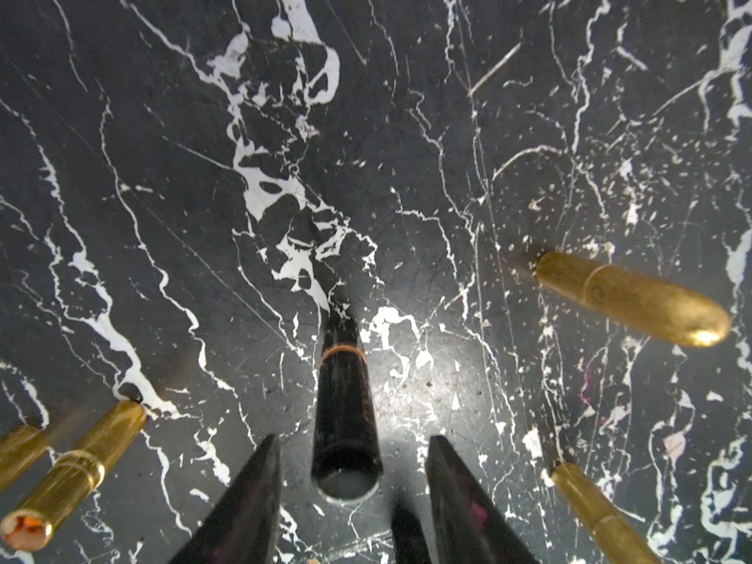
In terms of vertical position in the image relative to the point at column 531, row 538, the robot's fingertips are further up.
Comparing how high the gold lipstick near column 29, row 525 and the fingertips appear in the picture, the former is lower.
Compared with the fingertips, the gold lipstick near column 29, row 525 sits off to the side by 119 millimetres to the left.
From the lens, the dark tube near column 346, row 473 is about 87 millimetres away.
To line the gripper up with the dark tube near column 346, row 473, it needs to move 4 millimetres to the left.
